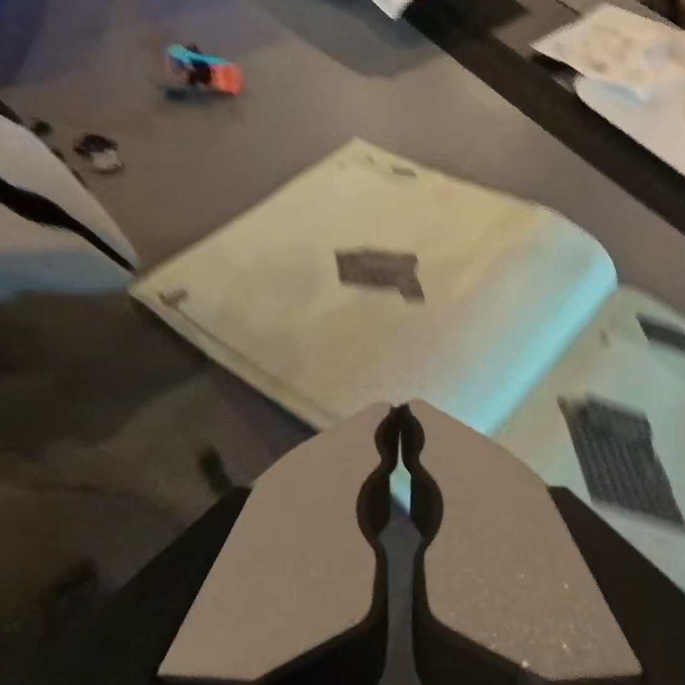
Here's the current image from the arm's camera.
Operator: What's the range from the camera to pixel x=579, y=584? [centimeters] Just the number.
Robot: 6.7
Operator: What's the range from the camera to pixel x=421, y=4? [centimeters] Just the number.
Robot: 46.9
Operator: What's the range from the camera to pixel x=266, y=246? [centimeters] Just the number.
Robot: 29.8
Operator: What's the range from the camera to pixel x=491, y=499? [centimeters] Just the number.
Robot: 8.6
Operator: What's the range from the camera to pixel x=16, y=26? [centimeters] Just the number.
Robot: 44.2
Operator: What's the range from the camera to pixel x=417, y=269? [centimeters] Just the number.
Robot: 26.6
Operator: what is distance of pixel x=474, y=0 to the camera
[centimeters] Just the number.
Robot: 47.4
